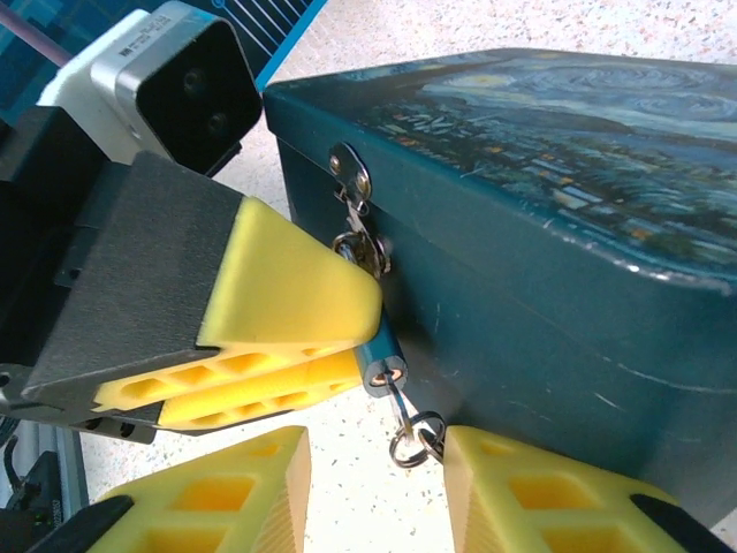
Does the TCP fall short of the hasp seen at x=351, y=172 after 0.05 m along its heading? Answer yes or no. no
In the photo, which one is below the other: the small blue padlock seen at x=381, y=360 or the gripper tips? the gripper tips
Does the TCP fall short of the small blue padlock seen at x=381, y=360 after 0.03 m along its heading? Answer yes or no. no
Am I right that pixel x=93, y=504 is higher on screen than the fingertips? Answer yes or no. no
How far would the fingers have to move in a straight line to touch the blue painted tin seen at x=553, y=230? roughly 5.7 cm
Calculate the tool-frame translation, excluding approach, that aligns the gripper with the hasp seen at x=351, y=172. left 0.6 cm / up 4.8 cm
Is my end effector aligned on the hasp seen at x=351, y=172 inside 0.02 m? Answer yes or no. no
